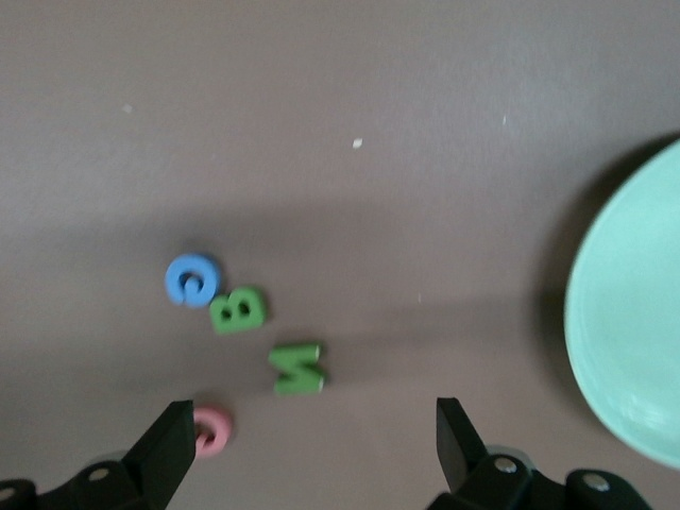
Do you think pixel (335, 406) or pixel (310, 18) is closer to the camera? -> pixel (310, 18)
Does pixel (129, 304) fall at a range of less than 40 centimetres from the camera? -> yes
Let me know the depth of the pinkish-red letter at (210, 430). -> around 27.1 centimetres
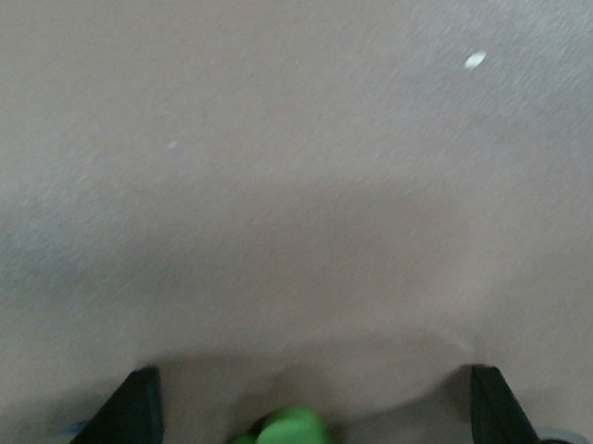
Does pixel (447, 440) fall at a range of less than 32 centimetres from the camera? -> yes
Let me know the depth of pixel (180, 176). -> around 14.7 centimetres
